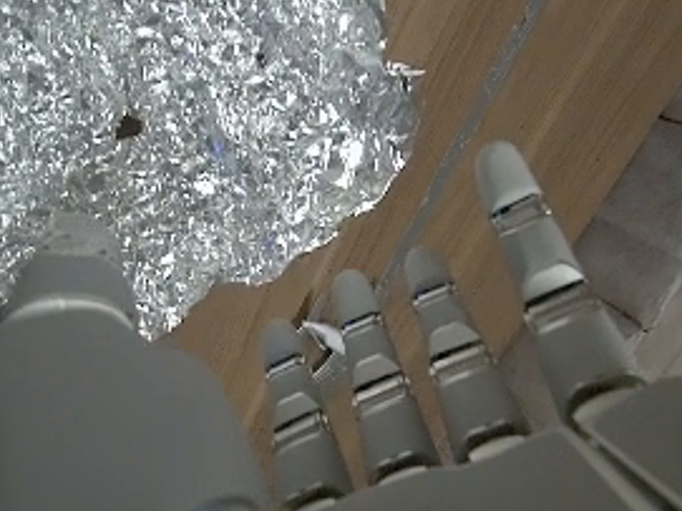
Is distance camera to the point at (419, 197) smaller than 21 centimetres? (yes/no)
No
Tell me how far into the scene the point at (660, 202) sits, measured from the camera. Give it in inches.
24.2
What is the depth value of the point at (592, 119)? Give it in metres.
0.575
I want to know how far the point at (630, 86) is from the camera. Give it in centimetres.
58.4
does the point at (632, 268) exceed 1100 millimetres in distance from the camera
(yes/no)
No
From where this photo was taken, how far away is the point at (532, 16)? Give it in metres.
0.465
